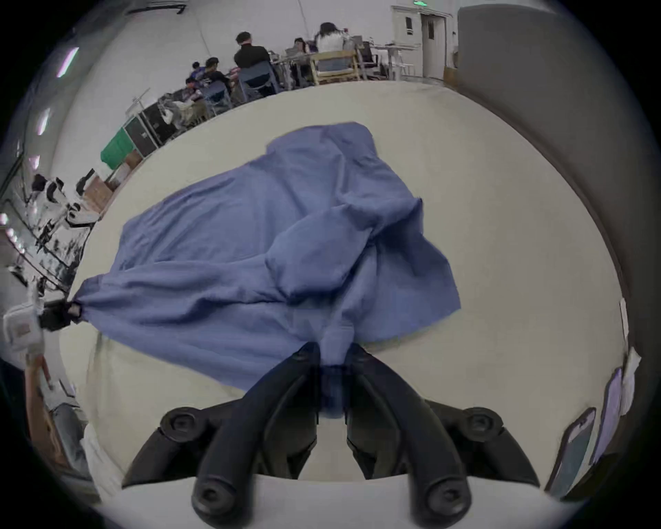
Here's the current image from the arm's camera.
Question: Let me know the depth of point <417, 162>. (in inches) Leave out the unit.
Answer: 10.3

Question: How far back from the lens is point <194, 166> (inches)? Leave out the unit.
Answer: 16.7

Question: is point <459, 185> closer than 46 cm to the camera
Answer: yes

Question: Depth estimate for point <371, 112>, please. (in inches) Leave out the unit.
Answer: 15.7

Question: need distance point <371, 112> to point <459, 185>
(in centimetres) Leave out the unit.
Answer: 33.9

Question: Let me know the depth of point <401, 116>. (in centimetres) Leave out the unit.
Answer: 37.0

